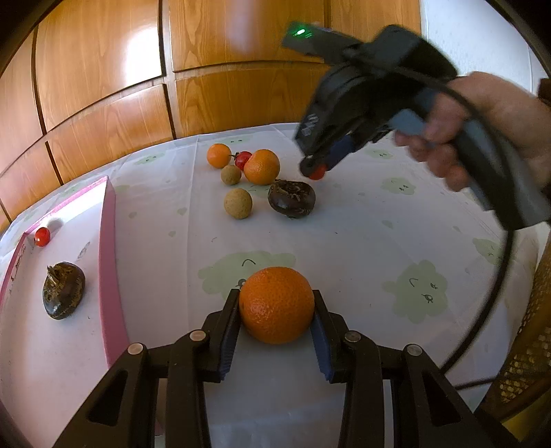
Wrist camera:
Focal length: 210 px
Would a 9 centimetres gap between the fingers be wide enough for the dark fruit at x=291, y=198? Return JSON. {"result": true}
Estimate the width of the tan round fruit at x=238, y=201: is it above 5 centimetres? Return JSON. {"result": false}
How far should the dark fruit at x=291, y=198 move left/right, up/down and forward/back, in the camera's frame, to reach where the tan round fruit at x=238, y=201 is? Answer in centimetres. Positive means right and down and forward. Return JSON. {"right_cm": -4.5, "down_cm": 0.1, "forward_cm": 0.7}
